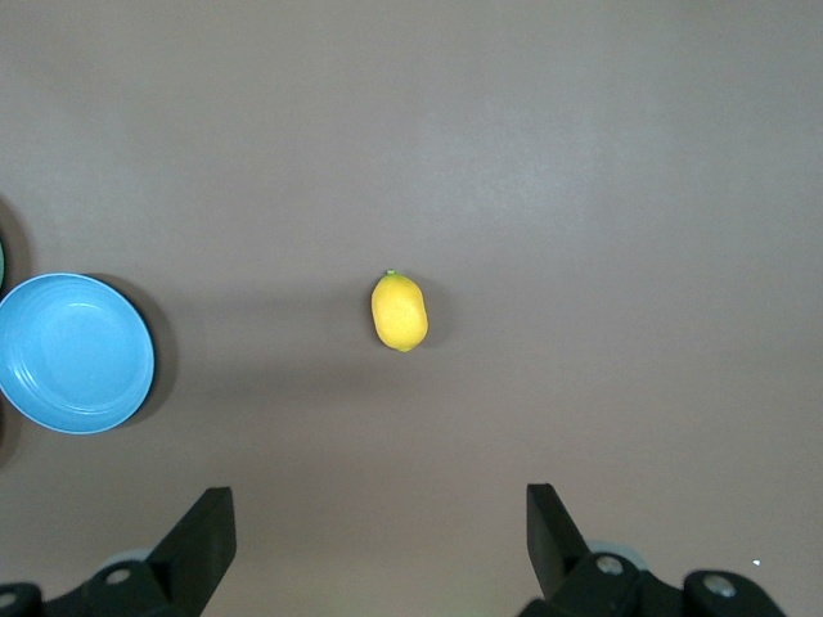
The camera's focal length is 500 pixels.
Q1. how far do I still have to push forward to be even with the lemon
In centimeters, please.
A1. 38.1 centimetres.

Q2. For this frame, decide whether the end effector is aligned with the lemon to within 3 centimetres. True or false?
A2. True.

